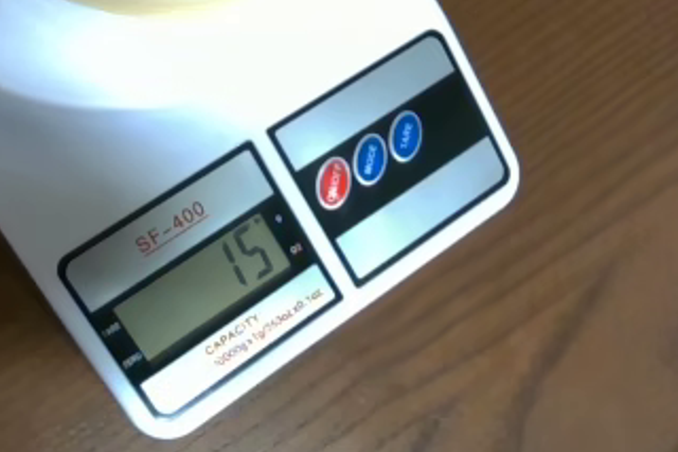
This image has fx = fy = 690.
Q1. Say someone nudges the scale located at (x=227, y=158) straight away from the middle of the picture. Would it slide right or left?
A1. left

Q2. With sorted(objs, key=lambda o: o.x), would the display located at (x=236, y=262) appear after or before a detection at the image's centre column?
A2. before

